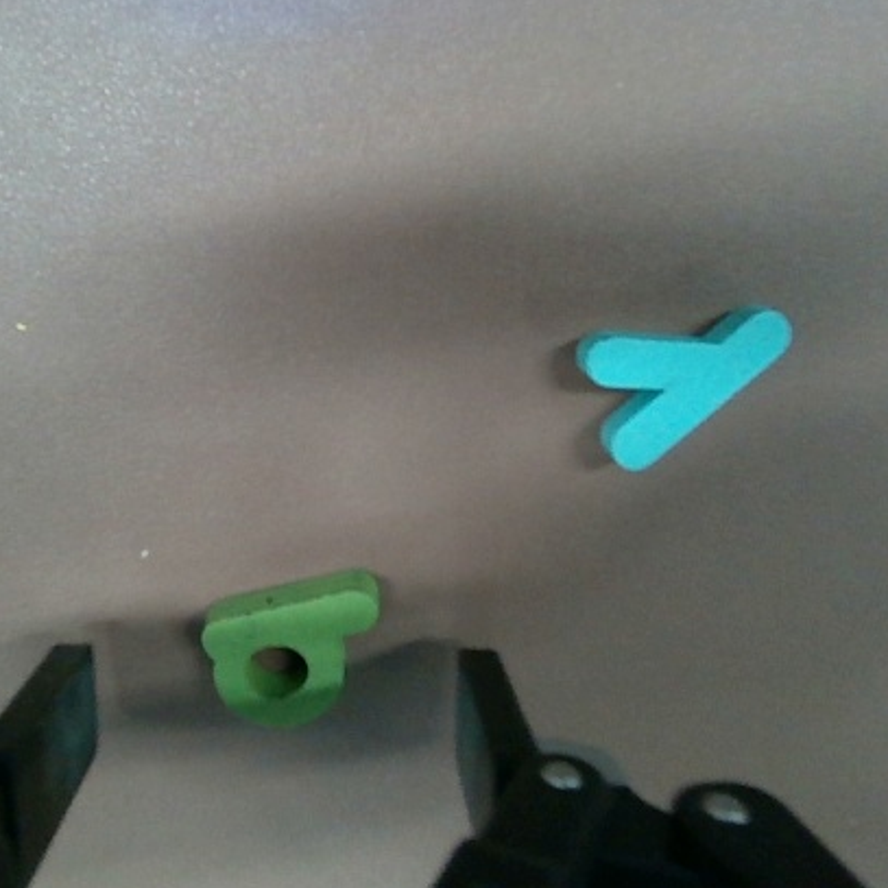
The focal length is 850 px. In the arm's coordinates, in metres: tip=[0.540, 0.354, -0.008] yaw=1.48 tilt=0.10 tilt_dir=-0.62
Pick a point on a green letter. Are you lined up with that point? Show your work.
Green letter: at (286, 646)
Spot straight below the gripper: (281, 686)
Gap right in the image: about 0.003 m
Gap up in the image: about 0.014 m
Image right, in the arm's axes = (cos(yaw), sin(yaw)) = (cos(1.48), sin(1.48)) = (0.091, 0.996)
Image up, in the arm's axes = (-sin(yaw), cos(yaw)) = (-0.996, 0.091)
Move = gap right * image right + gap up * image up = 0.003 * (0.091, 0.996) + 0.014 * (-0.996, 0.091) = (-0.014, 0.004) m
Target = tip + move = (0.540, 0.354) + (-0.014, 0.004) = (0.526, 0.358) m
Distance to move = sqrt((-0.014)^2 + 0.004^2) = 0.015 m
Lined up (within 0.02 m)? 0.015 < 0.02, so yes
